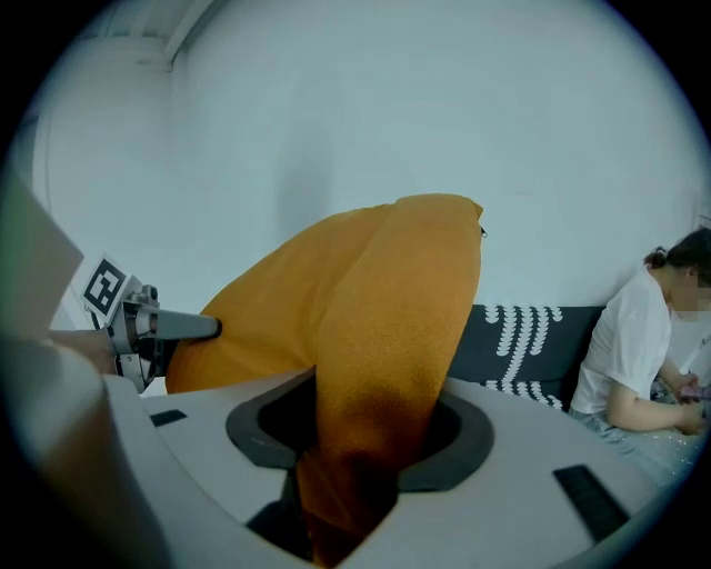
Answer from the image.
<question>Say the depth of the spot at 432,161.
(A) 0.231 metres
(B) 0.640 metres
(C) 1.067 metres
(D) 0.384 metres</question>
<answer>(D)</answer>
<question>What depth would a depth sensor at the camera report for the spot at 291,201?
(A) 0.585 metres
(B) 1.027 metres
(C) 3.164 metres
(D) 1.802 metres</question>
<answer>(A)</answer>
<question>Along the viewing direction, how far away is the spot at 296,180?
(A) 0.285 metres
(B) 0.150 metres
(C) 0.079 metres
(D) 0.540 metres</question>
<answer>(D)</answer>
<question>Camera-wise, the spot at 492,233 or the spot at 486,161, which is closer?
(A) the spot at 492,233
(B) the spot at 486,161</question>
<answer>(B)</answer>
<question>camera to the spot at 461,342 distance pls
(A) 0.517 metres
(B) 1.105 metres</question>
<answer>(A)</answer>
<question>Camera distance of the spot at 494,383?
(A) 1.130 metres
(B) 0.750 metres
(C) 1.703 metres
(D) 0.498 metres</question>
<answer>(D)</answer>
